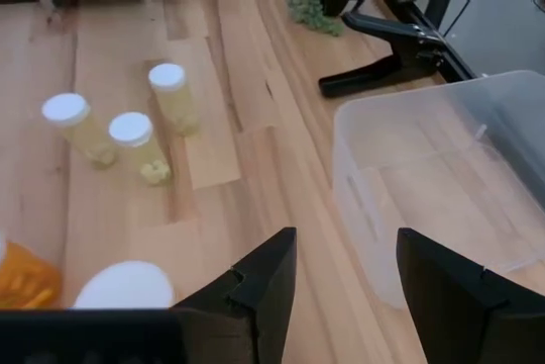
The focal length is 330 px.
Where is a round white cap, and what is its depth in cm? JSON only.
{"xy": [168, 72], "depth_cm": 25.6}
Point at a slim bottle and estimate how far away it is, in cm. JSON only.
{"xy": [65, 109], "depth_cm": 22.6}
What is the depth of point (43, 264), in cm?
21.5
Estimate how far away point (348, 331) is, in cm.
22.4
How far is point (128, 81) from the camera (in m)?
0.330
